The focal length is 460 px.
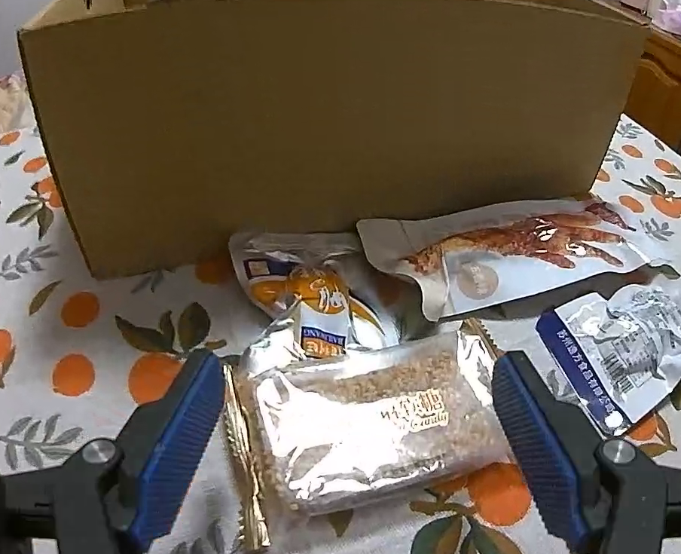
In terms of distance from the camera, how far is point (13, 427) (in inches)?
5.68

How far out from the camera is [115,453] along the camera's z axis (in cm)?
6.8

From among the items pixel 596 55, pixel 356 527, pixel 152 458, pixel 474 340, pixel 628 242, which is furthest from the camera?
pixel 628 242

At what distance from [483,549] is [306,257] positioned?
0.464 ft

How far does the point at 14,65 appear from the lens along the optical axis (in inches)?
59.88

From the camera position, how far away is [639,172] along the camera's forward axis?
31.0 cm

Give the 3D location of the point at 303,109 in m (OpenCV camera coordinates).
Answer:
(-0.015, -0.065, 0.172)

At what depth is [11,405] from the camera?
0.151 metres

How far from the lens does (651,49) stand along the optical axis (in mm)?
1039

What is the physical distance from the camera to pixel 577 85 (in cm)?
20.4

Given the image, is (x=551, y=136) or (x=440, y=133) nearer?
(x=440, y=133)

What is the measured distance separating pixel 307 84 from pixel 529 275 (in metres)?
0.131

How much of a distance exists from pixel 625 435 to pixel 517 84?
0.165m

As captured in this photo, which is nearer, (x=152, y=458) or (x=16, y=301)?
(x=152, y=458)

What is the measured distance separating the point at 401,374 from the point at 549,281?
93mm

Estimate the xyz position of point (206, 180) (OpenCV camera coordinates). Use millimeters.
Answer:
(-55, -39, 183)

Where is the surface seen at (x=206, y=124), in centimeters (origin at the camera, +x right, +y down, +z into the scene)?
(-5.1, -5.7, 16.3)

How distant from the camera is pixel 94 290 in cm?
19.8

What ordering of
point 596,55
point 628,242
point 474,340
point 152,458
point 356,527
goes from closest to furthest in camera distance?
point 152,458 < point 356,527 < point 474,340 < point 596,55 < point 628,242

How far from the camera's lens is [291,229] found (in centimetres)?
21.8

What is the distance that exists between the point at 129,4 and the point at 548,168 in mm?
334

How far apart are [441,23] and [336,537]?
0.622 feet

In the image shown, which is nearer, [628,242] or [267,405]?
[267,405]
